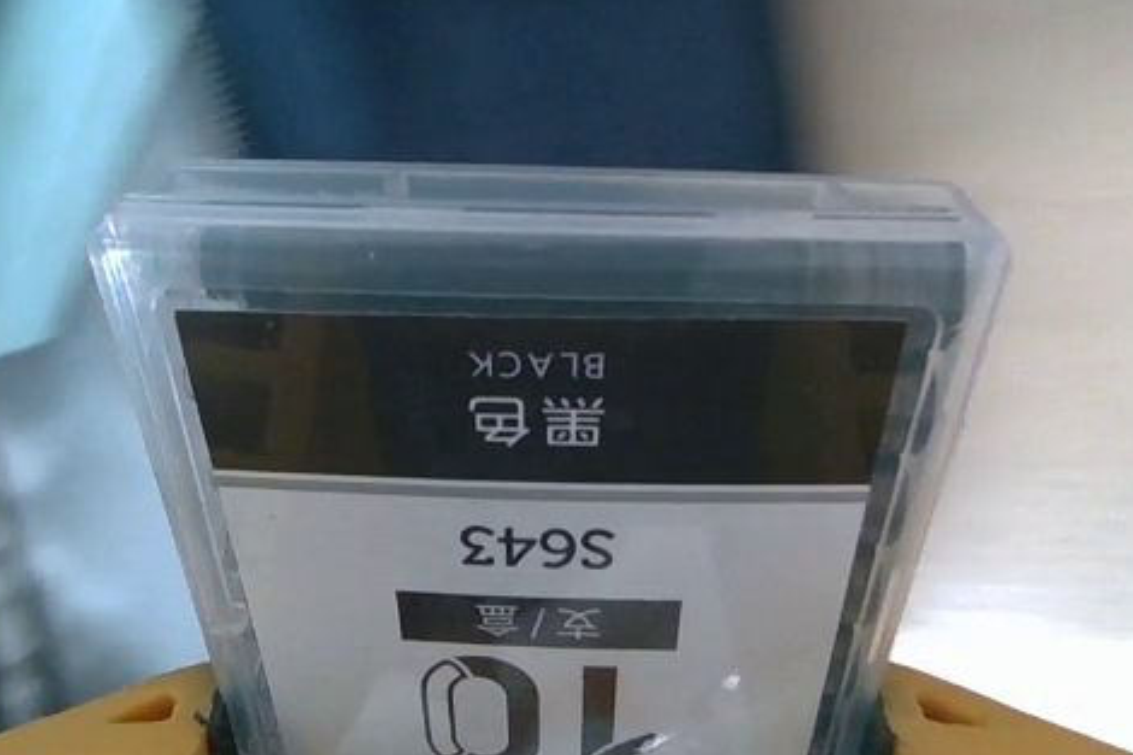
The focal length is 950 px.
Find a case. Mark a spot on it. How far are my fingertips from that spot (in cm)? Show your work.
Where the fingertips would meet: pixel (561, 731), depth ≈ 9.4 cm
Case: pixel (550, 466), depth ≈ 6.7 cm
Ahead = object depth − fingertip depth = 6.7 − 9.4 = -2.7 cm
Right of the fingertips ≈ -0.1 cm
Down from the fingertips ≈ -2.9 cm
Total distance = √(ahead² + right² + down²) = √((-2.7)² + (-0.1)² + (-2.9)²) = 4.0 cm
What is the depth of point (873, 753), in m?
0.08
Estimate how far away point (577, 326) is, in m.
0.06
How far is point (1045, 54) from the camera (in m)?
0.19
